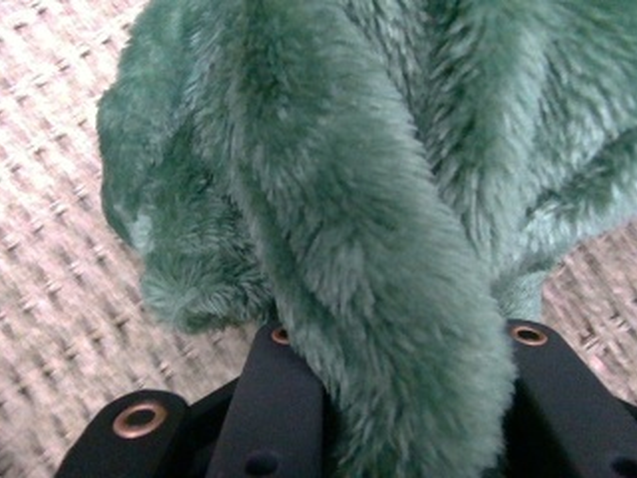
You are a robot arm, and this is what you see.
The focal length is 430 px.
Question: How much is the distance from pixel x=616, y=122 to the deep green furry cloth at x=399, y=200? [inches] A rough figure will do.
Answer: 2 inches.

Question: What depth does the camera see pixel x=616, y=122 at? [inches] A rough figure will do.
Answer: 3 inches.

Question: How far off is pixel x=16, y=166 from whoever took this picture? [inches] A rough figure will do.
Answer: 7 inches.

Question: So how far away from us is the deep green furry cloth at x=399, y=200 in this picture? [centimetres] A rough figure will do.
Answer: 7 centimetres.

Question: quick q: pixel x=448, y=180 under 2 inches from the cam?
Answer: Nope.

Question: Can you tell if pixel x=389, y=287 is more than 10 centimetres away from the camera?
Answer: Nope.

